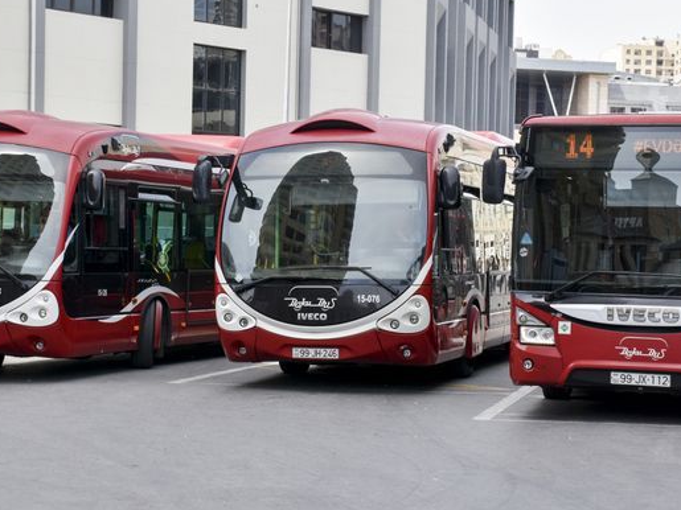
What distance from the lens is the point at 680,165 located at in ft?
42.0

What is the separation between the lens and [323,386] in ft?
52.6

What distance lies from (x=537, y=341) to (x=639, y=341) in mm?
909

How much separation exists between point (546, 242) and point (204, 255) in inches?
300

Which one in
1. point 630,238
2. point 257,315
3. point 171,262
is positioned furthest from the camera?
point 171,262

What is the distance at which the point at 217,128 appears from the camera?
4212 cm

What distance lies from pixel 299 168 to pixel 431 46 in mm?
35922

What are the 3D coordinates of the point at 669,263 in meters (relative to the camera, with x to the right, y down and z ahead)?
(2.80, 0.07, 12.60)

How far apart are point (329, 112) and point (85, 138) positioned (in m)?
2.73

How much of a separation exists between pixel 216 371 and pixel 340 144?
3.79 m

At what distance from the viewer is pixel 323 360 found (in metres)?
15.0

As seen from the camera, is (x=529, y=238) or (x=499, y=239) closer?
(x=529, y=238)

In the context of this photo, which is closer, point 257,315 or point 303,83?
point 257,315

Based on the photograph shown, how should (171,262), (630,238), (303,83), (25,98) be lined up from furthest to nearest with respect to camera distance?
(303,83), (25,98), (171,262), (630,238)

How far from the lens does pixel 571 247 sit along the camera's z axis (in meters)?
12.9

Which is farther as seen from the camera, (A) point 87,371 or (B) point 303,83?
(B) point 303,83

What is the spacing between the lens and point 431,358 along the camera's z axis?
15169mm

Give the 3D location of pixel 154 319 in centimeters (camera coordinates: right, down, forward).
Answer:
(-229, 79, 1819)

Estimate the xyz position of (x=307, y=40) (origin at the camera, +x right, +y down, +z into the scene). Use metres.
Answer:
(-1.00, -6.47, 44.53)

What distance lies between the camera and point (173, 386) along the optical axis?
15795 millimetres

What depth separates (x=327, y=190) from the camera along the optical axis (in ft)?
50.5

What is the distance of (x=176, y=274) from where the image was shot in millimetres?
18906

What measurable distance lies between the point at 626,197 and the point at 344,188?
3514 millimetres
